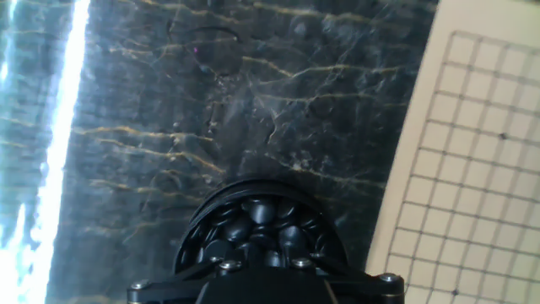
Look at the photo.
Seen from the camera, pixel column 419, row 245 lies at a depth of 337 mm.
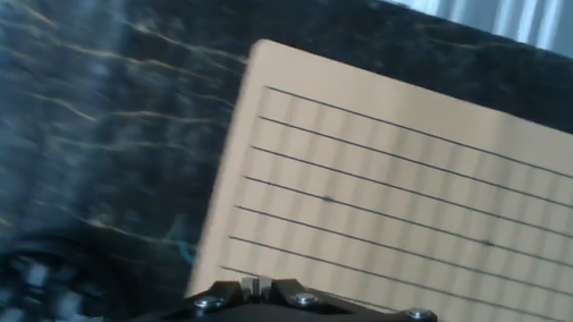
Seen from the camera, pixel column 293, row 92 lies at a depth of 395 mm.
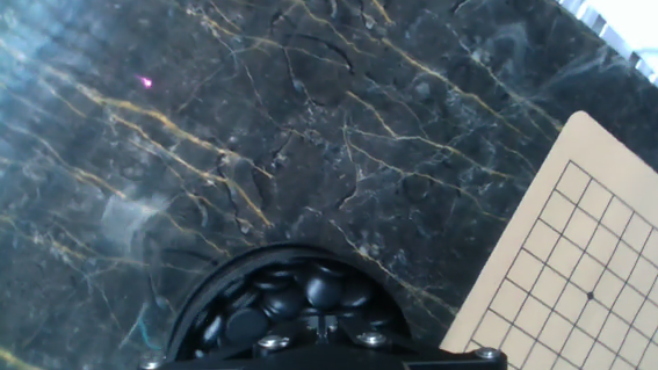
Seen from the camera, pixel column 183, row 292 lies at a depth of 296 mm.
